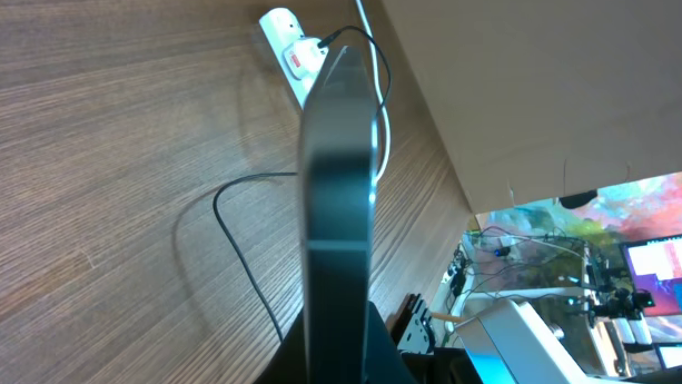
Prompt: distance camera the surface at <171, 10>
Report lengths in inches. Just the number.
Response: 16.5

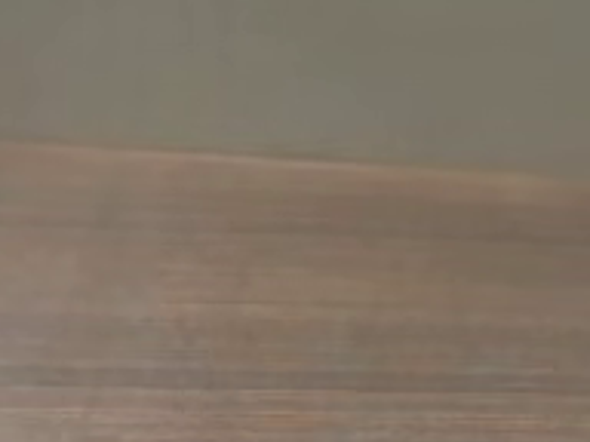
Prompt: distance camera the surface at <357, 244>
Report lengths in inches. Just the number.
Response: 21.1

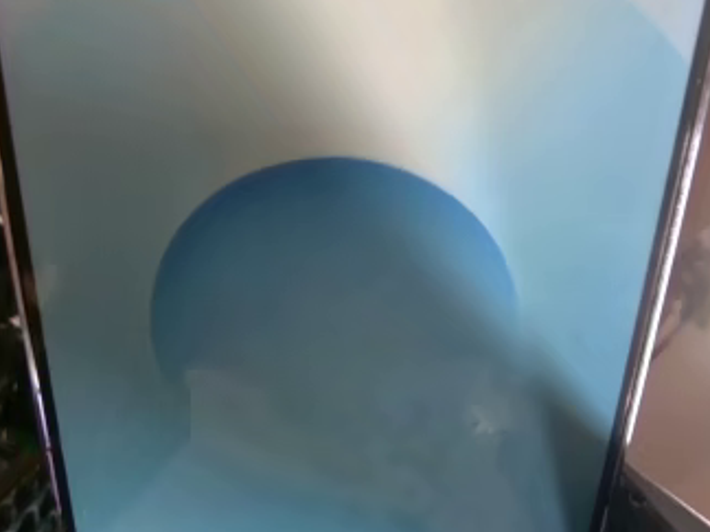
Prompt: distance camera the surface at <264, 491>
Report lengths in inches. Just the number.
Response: 3.4

